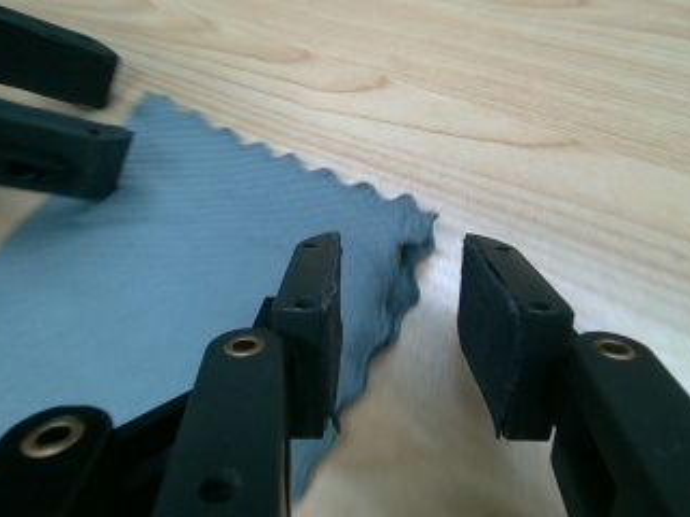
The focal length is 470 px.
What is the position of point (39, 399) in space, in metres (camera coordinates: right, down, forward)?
(-0.082, 0.038, 0.129)

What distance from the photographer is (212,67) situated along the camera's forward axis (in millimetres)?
179

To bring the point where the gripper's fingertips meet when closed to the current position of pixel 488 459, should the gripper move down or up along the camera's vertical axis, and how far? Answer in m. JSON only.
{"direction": "down", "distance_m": 0.039}

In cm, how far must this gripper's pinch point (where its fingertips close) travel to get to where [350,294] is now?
1.9

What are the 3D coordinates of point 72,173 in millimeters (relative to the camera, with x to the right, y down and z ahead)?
(-81, -25, 142)

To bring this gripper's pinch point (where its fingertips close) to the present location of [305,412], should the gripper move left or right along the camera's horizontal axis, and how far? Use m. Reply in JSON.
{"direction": "left", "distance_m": 0.020}

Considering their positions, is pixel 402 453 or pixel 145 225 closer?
pixel 402 453

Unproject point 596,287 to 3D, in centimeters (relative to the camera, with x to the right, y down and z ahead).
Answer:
(6.4, 0.7, 11.6)

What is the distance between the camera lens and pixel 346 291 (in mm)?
127

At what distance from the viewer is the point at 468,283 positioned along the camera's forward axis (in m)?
0.090

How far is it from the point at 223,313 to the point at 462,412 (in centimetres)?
6.9

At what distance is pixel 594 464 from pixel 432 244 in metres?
0.077

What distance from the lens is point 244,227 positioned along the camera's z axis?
14.4 centimetres

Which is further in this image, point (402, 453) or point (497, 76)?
point (497, 76)

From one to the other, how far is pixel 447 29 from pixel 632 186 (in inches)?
3.39

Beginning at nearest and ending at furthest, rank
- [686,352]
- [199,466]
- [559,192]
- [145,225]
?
[199,466], [686,352], [559,192], [145,225]

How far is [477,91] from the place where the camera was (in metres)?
0.152

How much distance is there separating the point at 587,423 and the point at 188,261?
115mm

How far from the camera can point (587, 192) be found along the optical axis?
0.423 feet

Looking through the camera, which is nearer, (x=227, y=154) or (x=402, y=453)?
(x=402, y=453)

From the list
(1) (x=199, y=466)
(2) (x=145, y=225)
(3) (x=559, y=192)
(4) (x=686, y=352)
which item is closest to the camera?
(1) (x=199, y=466)

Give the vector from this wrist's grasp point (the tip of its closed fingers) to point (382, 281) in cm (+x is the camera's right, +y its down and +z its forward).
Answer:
(-0.3, 0.0, 1.5)

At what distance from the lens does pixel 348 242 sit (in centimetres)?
13.5

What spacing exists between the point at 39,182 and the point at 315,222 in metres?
0.081

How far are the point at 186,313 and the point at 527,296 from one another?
9.6 centimetres

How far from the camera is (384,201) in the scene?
0.456ft

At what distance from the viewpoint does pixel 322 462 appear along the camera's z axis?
11.0 cm
